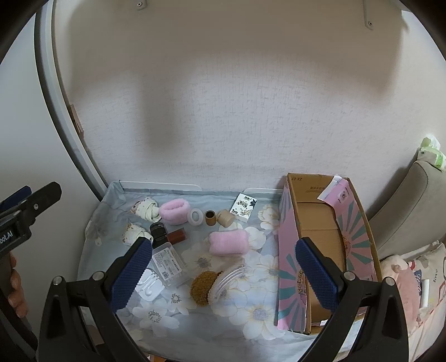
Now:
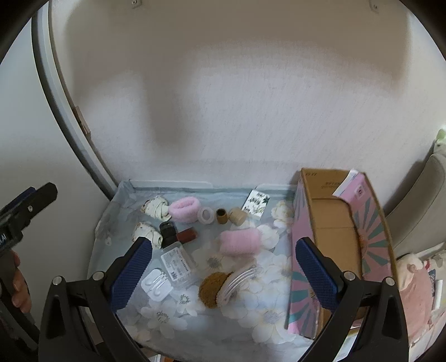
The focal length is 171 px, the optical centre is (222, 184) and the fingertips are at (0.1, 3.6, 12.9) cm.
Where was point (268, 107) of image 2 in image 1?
[258, 115]
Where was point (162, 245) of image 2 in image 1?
[153, 246]
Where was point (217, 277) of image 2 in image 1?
[208, 275]
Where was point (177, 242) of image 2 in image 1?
[167, 242]
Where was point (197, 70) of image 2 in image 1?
[194, 76]
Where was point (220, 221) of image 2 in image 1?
[208, 222]
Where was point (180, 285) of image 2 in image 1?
[171, 284]
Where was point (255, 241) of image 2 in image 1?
[243, 242]
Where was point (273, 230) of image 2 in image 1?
[260, 232]
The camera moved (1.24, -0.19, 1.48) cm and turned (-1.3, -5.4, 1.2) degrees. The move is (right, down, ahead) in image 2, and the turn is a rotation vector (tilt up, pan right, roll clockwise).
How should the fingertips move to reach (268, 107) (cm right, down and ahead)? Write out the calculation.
In image 1: (258, 115)
Lens distortion: too large to triangulate
Estimated depth ≈ 26.2 cm
Right of the camera ≈ 7.7 cm
Down from the camera ≈ -13.1 cm
Offset = (right, down, depth) - fingertips = (7.7, -13.1, 26.2) - (0.1, 3.6, 12.9) = (7.6, -16.7, 13.3) cm
Is that point where the fingertips would close? no
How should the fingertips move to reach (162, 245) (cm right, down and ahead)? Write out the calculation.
In image 1: (153, 246)
Lens distortion: too large to triangulate
Estimated depth ≈ 33.1 cm
Right of the camera ≈ -12.8 cm
Down from the camera ≈ 12.9 cm
Offset = (right, down, depth) - fingertips = (-12.8, 12.9, 33.1) - (0.1, 3.6, 12.9) = (-12.9, 9.3, 20.2) cm
Is that point where the fingertips would close? no
